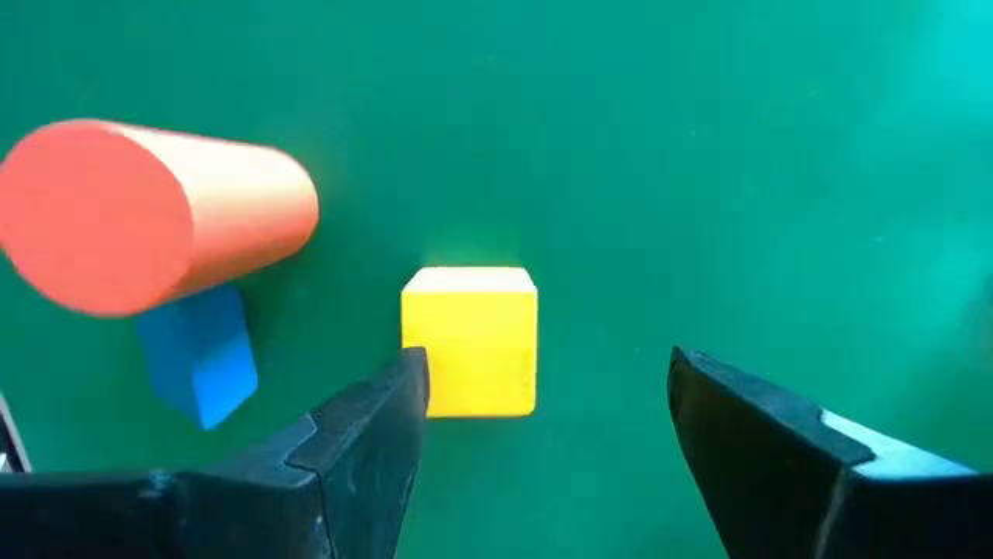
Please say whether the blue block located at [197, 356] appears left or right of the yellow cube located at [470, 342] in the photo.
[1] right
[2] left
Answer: [2]
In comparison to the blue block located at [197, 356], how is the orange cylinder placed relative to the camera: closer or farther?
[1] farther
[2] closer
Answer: [2]
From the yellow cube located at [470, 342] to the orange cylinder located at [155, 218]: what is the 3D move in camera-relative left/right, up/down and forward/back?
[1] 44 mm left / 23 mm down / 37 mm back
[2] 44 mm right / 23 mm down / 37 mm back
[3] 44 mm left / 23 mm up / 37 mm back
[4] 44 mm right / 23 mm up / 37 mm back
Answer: [3]
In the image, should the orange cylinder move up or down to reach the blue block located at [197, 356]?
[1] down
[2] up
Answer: [1]
